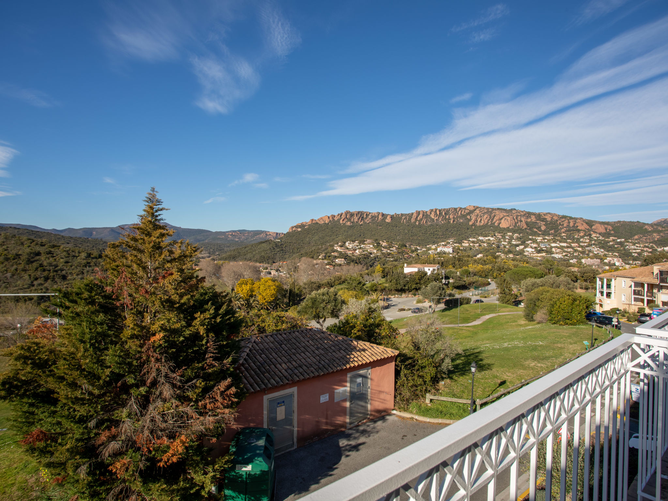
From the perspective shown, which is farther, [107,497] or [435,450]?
[107,497]

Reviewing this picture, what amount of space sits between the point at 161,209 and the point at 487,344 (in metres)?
22.8

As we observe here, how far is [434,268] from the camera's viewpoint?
74375mm

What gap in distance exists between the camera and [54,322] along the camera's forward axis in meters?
9.55

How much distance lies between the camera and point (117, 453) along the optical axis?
6.01 metres

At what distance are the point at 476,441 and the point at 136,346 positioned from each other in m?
6.47

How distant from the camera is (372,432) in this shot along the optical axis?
1041cm

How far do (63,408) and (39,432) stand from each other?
2.86 feet

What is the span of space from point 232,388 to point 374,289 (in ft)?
147

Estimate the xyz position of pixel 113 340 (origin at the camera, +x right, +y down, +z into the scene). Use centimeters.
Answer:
(-410, 168, 627)

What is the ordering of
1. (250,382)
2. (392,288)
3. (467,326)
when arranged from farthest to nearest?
(392,288) → (467,326) → (250,382)

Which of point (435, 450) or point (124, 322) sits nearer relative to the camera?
point (435, 450)

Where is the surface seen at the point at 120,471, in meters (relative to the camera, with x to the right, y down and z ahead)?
(-3.63, 3.76, 5.74)

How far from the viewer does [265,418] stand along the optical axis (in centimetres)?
904

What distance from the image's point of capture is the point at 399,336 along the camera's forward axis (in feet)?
49.0

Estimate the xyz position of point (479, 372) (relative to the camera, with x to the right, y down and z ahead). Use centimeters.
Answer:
(673, 564, 1560)

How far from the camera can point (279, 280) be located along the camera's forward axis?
5331 centimetres

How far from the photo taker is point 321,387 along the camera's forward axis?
10195 millimetres

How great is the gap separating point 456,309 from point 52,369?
43.9m

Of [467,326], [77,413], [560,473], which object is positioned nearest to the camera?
[560,473]

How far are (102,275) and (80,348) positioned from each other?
5.20ft

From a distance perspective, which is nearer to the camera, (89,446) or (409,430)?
(89,446)

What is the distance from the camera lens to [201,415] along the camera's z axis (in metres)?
6.45
